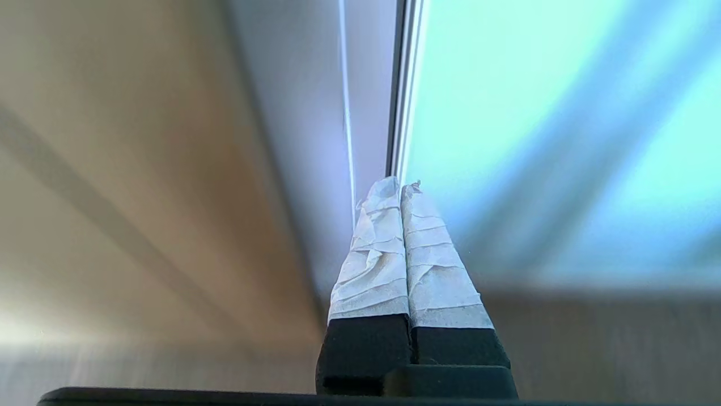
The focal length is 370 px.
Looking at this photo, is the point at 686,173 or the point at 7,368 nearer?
the point at 686,173

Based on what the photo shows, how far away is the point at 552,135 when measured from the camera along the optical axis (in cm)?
48.6

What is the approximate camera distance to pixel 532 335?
839 millimetres

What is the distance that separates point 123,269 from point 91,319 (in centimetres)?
29.7

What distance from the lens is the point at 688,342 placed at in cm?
82.6

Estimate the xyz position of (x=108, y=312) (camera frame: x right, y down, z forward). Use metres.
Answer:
(-0.473, 0.205, 0.683)

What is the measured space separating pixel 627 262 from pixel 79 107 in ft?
3.264

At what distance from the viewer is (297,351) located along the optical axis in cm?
81.7

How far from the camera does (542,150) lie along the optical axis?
512 mm

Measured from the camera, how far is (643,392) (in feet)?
2.530

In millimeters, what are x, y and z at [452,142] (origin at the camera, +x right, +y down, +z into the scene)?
(127, -83, 505)

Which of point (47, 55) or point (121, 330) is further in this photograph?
point (121, 330)

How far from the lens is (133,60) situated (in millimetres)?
320

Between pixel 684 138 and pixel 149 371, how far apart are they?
103.8 cm

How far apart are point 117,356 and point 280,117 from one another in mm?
732

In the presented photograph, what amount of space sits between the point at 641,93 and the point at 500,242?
38.0 cm

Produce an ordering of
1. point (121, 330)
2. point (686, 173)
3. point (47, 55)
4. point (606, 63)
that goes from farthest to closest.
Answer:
point (121, 330) → point (686, 173) → point (606, 63) → point (47, 55)

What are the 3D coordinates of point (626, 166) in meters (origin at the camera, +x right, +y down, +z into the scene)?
(0.390, -0.054, 0.533)

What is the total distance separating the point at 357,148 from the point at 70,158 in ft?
0.996

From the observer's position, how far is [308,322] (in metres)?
0.734

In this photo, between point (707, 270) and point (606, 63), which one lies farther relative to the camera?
point (707, 270)

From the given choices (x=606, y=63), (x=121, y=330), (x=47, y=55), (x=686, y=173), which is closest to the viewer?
(x=47, y=55)

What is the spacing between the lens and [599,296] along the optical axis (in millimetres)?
889
